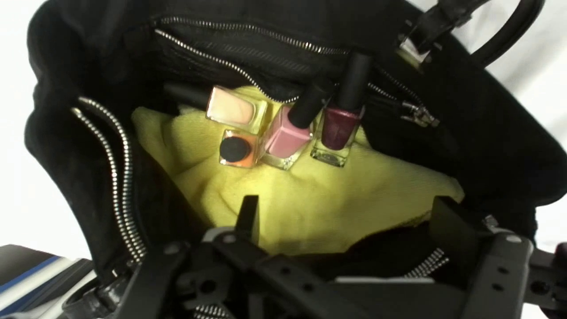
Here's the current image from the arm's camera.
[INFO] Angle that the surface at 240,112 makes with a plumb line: 71 deg
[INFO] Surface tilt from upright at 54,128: 21 deg
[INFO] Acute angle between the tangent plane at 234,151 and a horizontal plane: 28 deg
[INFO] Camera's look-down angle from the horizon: 65 deg
